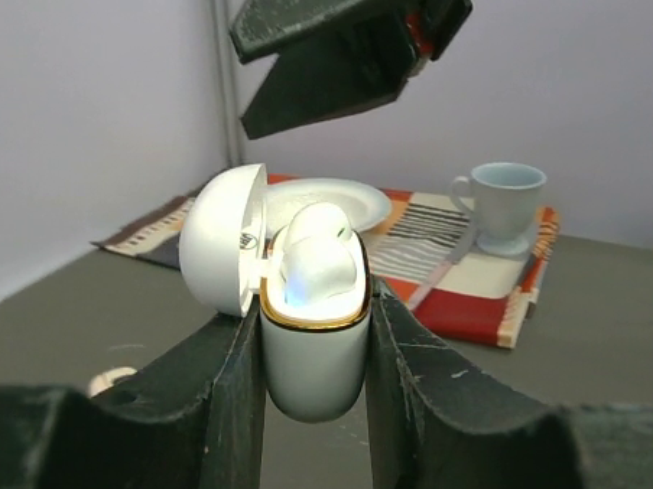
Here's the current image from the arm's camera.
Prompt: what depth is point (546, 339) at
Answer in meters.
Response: 0.563 meters

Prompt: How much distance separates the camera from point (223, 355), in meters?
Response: 0.094 meters

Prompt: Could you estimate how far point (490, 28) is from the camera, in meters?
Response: 0.748 meters

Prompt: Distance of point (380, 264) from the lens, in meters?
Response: 0.692 meters

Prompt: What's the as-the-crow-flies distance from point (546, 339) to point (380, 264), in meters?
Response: 0.210 meters

